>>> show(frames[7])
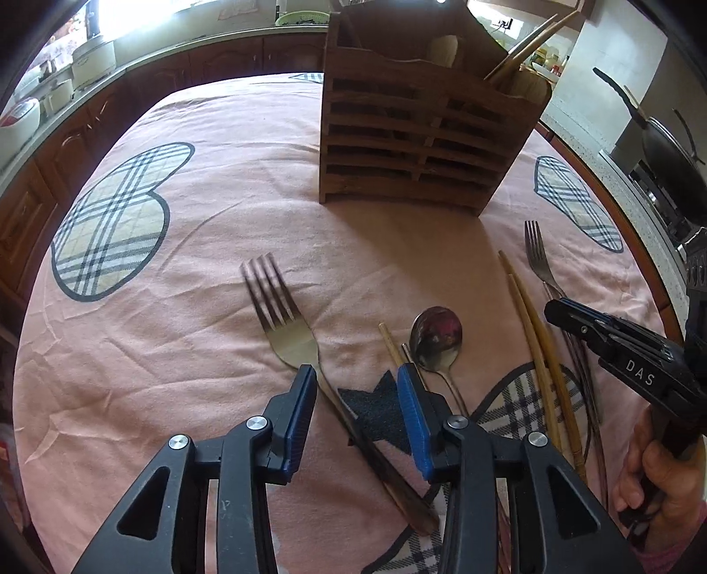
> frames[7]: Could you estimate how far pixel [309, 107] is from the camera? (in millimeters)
293 mm.
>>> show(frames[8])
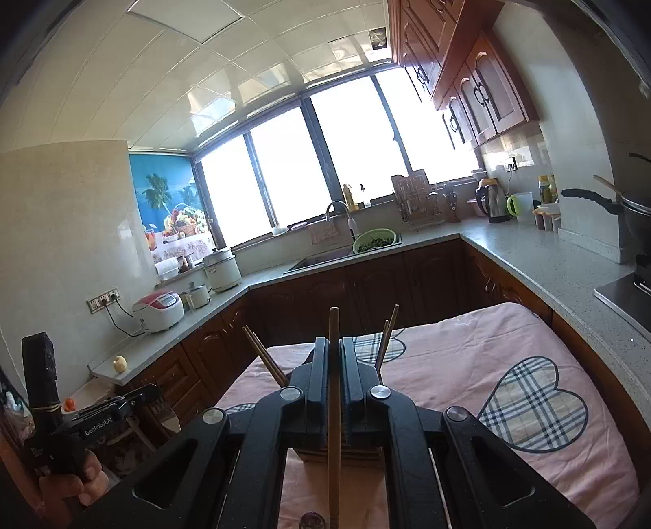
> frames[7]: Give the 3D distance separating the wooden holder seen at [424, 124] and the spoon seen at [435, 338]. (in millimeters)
136 mm.
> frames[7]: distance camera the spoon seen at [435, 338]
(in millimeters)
149 mm.
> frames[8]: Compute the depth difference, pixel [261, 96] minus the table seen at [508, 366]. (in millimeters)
1205 mm.
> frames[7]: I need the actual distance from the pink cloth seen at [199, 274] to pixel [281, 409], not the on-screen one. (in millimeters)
120 mm.
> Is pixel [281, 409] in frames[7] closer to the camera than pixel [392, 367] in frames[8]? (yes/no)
Yes.
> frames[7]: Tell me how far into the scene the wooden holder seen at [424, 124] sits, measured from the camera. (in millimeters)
151 mm.
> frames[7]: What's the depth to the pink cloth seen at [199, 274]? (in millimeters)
161 mm.
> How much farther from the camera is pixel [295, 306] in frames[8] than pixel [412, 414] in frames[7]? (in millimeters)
1401 mm.
